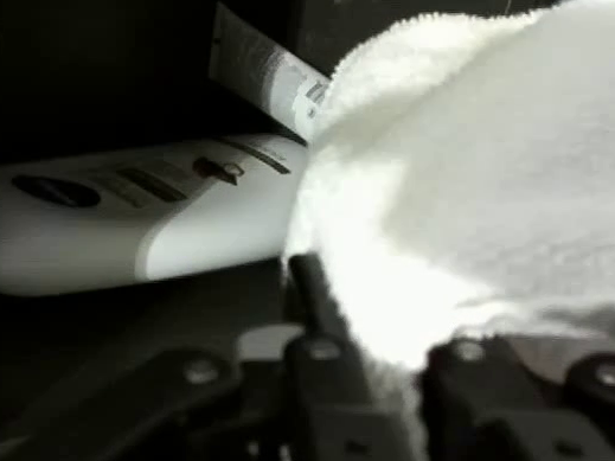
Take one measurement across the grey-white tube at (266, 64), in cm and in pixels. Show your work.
Physical size ≈ 3.5 cm
Edge pixels: (243, 98), (280, 45)
Apparent size = √((280 - 243)² + (98 - 45)²) = 65 px
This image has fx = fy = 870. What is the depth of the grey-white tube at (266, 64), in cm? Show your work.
Depth = focal length · physical size / apparent size = 870 · 3.5 / 65 = 46.8 cm
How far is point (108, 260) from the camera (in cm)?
35.1
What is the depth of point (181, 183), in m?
0.402
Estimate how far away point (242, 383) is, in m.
0.126
